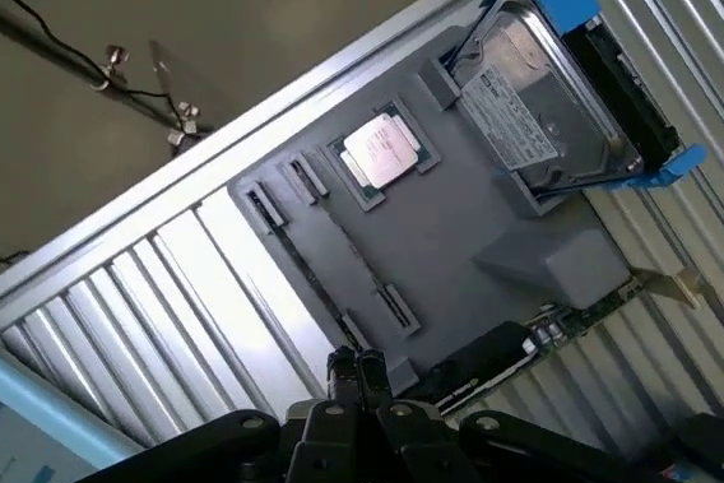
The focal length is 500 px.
### If the gripper picked up the hard drive, would it bring it closer to the camera or farther from the camera to place it at the processor chip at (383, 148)?
farther

### Based on the image, is the processor chip more than 6.6 centimetres across?
no

### To bring the hard drive to the processor chip, should the robot move it toward the left or the right side of the image?
left

